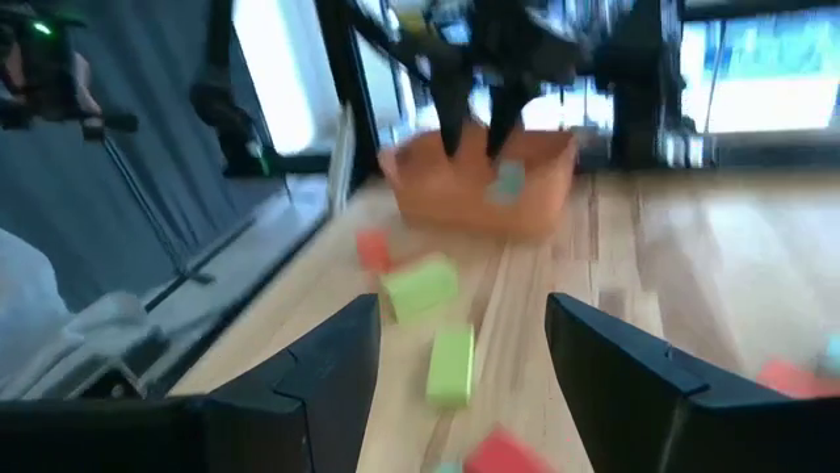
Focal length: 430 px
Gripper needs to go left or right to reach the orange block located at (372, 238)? Left.
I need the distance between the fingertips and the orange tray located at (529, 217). Approx. 324mm.
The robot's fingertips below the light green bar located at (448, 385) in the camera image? No.
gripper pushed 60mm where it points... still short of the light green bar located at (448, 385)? Yes.
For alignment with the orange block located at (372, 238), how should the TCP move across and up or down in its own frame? Left by 67mm and down by 94mm.
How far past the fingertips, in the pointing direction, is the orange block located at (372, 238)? Approx. 300mm.
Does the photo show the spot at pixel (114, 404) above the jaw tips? No.
